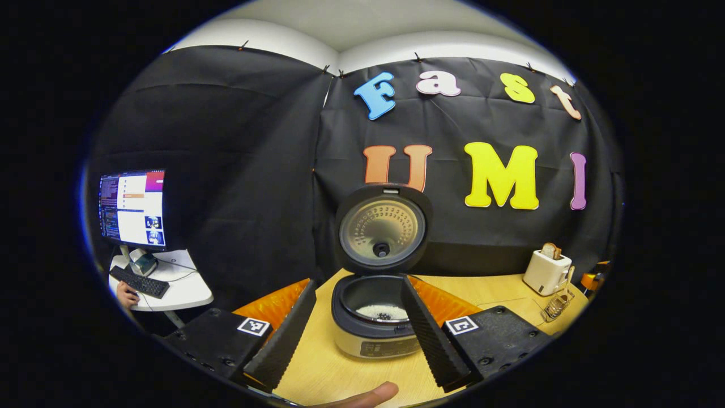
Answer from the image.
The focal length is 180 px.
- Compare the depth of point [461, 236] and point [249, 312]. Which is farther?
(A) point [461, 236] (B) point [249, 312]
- (A)
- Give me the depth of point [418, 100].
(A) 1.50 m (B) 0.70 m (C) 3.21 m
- (B)
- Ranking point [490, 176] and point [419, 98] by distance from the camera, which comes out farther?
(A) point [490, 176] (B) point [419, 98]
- (B)
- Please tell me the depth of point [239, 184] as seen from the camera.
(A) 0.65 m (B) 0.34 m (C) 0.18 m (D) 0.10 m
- (A)
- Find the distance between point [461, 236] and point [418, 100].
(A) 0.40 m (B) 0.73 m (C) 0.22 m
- (B)
